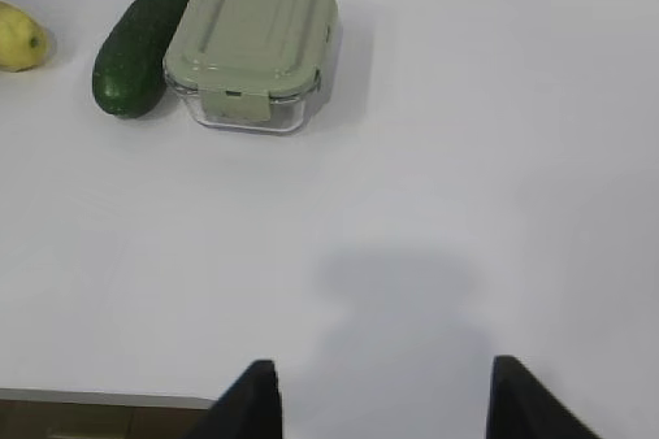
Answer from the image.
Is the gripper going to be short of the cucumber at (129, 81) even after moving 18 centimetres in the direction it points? Yes
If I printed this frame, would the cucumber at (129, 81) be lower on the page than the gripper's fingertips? No
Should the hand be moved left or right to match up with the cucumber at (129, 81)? left
